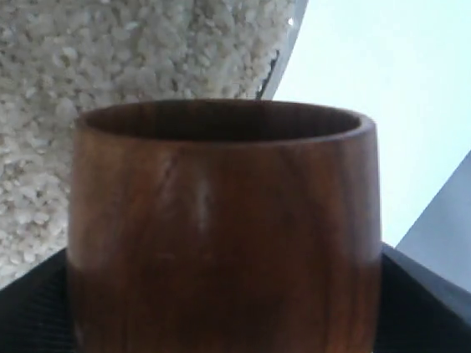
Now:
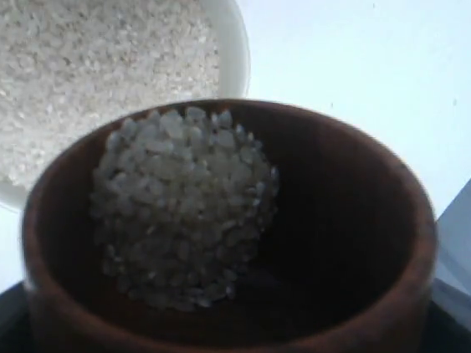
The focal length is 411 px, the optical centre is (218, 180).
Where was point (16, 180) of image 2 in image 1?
out of view
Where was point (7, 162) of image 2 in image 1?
out of view
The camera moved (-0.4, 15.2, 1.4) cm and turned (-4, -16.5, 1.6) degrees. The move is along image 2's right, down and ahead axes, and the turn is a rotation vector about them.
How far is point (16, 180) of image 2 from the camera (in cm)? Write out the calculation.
Match in image 1: out of view, so can't triangulate
Depth ~ 17.4 cm
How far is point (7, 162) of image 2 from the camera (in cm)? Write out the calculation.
Match in image 1: out of view, so can't triangulate
Depth ~ 16.9 cm
